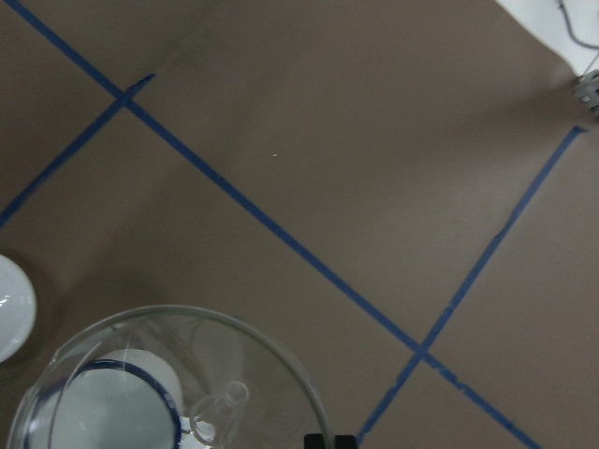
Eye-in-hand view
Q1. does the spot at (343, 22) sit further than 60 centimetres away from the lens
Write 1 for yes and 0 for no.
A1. 0

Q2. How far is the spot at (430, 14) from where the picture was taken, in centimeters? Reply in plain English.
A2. The distance between the lens and the spot at (430, 14) is 44.1 centimetres.

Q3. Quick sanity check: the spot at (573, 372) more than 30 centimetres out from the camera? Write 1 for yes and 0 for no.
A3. 1

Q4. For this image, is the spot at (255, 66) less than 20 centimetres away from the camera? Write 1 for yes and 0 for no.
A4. 0

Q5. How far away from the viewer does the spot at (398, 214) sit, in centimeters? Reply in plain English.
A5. The camera depth at the spot at (398, 214) is 41.8 centimetres.

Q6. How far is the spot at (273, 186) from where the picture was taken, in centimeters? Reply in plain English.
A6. The spot at (273, 186) is at a depth of 42.7 centimetres.

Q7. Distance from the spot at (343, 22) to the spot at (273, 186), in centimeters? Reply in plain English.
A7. Straight-line distance, the spot at (273, 186) to the spot at (343, 22): 18.2 centimetres.

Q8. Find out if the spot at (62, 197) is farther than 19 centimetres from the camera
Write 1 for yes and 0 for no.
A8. 1

